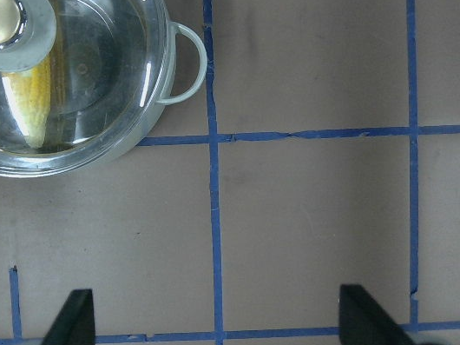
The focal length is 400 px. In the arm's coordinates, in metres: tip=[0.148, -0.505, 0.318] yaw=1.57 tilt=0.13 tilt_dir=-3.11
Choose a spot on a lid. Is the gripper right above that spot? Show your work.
Lid: at (36, 44)
Going straight down, the gripper lands at: (196, 202)
Gap right in the image ~ -0.118 m
Gap up in the image ~ 0.139 m
Image right, in the arm's axes = (cos(yaw), sin(yaw)) = (cos(1.57), sin(1.57)) = (0.001, 1.000)
Image up, in the arm's axes = (-sin(yaw), cos(yaw)) = (-1.000, 0.001)
Move = gap right * image right + gap up * image up = -0.118 * (0.001, 1.000) + 0.139 * (-1.000, 0.001) = (-0.139, -0.118) m
Goal = tip + move = (0.148, -0.505) + (-0.139, -0.118) = (0.009, -0.623) m
Distance to move = sqrt((-0.139)**2 + (-0.118)**2) = 0.182 m
Lined up (within 0.02 m)? 0.182 >= 0.02, so no
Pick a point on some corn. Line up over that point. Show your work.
Corn: at (27, 88)
Going straight down, the gripper lands at: (196, 202)
Gap right in the image ~ -0.159 m
Gap up in the image ~ 0.122 m
Image right, in the arm's axes = (cos(yaw), sin(yaw)) = (cos(1.57), sin(1.57)) = (0.001, 1.000)
Image up, in the arm's axes = (-sin(yaw), cos(yaw)) = (-1.000, 0.001)
Move = gap right * image right + gap up * image up = -0.159 * (0.001, 1.000) + 0.122 * (-1.000, 0.001) = (-0.122, -0.159) m
Goal = tip + move = (0.148, -0.505) + (-0.122, -0.159) = (0.026, -0.664) m
Distance to move = sqrt((-0.122)**2 + (-0.159)**2) = 0.200 m
Lined up to begin with (within 0.02 m)? 0.200 >= 0.02, so no
